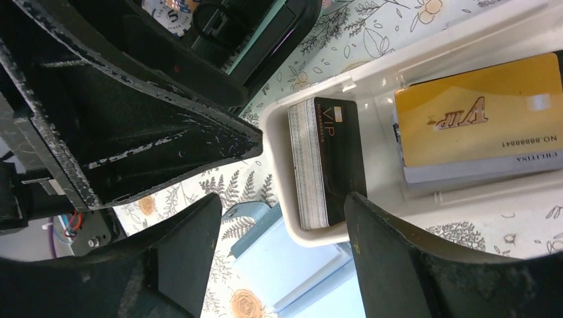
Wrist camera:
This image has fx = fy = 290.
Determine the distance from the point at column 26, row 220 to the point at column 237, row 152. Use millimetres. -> Around 353 millimetres.
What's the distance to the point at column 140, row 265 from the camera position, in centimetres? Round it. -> Around 7 centimetres.
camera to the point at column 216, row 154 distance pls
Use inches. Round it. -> Around 6 inches.
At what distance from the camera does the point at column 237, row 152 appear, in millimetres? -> Around 146 millimetres.
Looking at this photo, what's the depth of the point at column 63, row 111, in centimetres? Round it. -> Around 10 centimetres.
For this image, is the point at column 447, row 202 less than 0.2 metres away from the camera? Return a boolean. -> True
